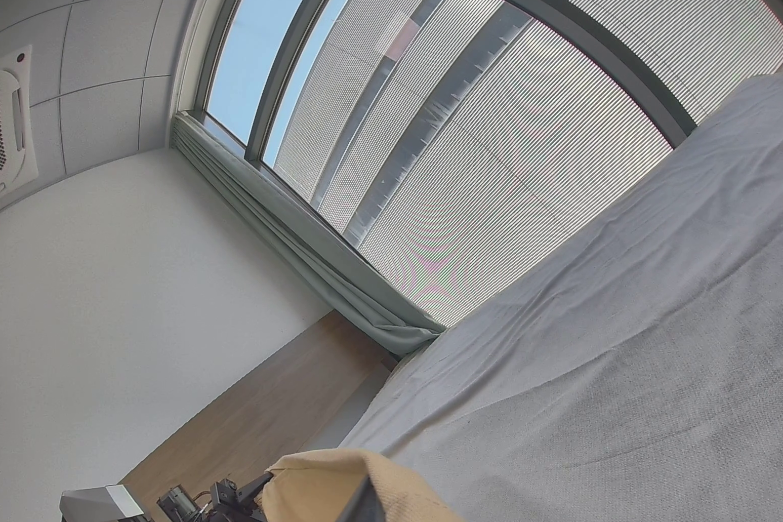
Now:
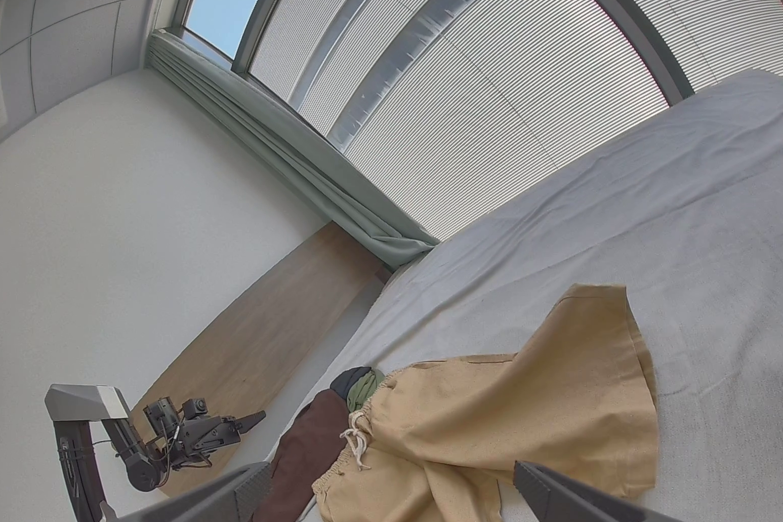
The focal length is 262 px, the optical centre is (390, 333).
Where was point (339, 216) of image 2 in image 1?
[342, 305]
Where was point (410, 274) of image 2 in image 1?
[412, 366]
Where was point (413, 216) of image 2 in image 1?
[417, 303]
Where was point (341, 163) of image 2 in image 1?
[345, 253]
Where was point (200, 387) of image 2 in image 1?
[183, 476]
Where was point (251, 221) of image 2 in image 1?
[254, 307]
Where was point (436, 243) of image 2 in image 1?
[442, 331]
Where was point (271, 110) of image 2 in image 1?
[277, 199]
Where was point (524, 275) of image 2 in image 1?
[520, 390]
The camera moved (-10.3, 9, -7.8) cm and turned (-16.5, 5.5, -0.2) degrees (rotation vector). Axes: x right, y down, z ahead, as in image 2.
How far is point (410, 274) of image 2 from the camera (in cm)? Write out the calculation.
Match in image 1: (412, 366)
Lens distortion: small
Corrected for the turn = (412, 366) rotated by (16.5, -5.5, 0.2) degrees = (387, 290)
Disparity in x = 387 - 410 = -23 px
Pixels from centre = 387 - 390 = -3 px
Depth = (focal length * move right - pixels from centre * move ahead) / disparity = (262 * (-10.3) - (-3) * (-7.8)) / (-23) = (-2698.6 - 23.4) / (-23) = -2722 / (-23) = 118.3 cm
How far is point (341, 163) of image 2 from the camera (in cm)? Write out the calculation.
Match in image 1: (345, 253)
Lens distortion: too large to triangulate
Depth: about 112.7 cm
